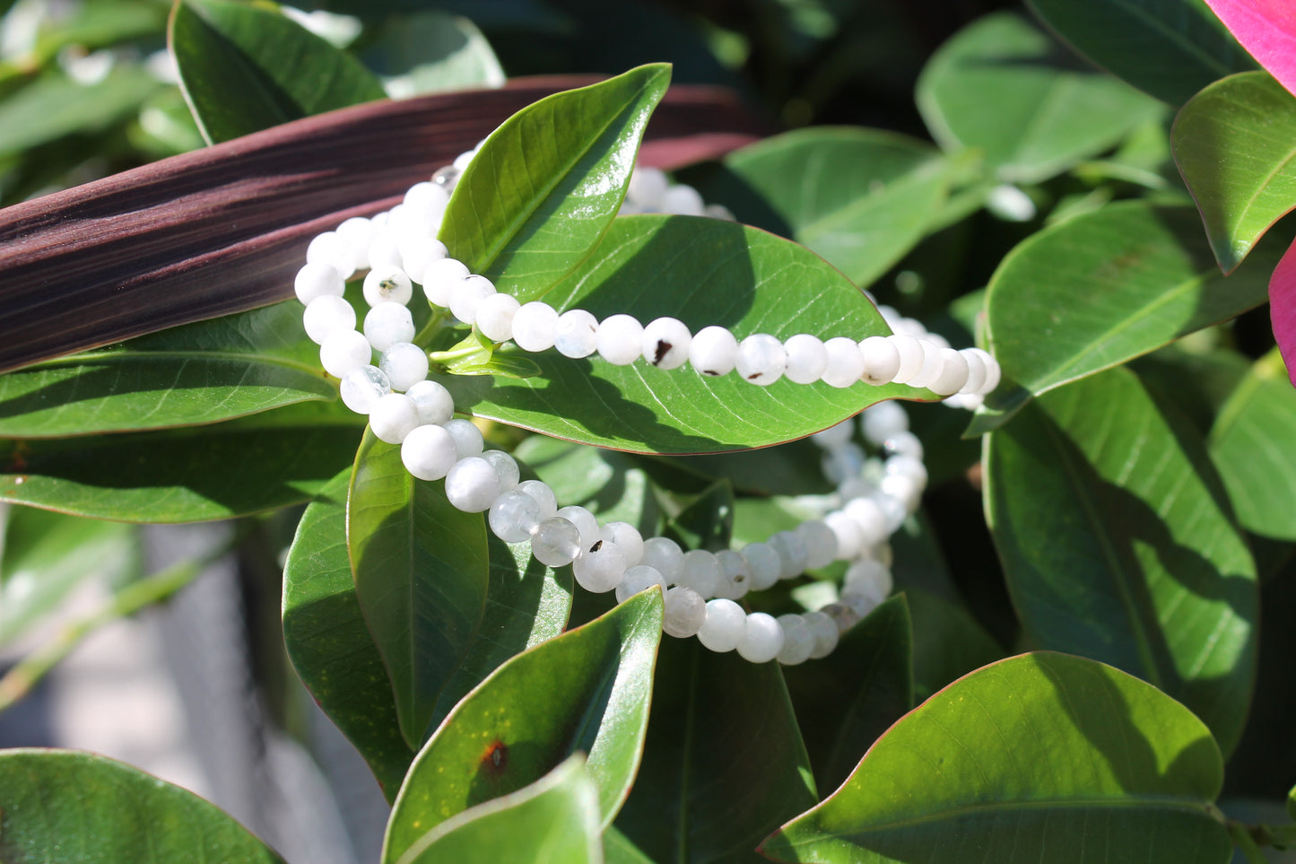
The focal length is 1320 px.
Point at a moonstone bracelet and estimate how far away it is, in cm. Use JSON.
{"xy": [628, 343], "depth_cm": 15.2}
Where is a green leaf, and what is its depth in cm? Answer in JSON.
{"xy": [699, 301], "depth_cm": 16.7}
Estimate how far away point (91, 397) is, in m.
0.149
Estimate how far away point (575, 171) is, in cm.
15.7
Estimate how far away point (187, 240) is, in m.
0.157
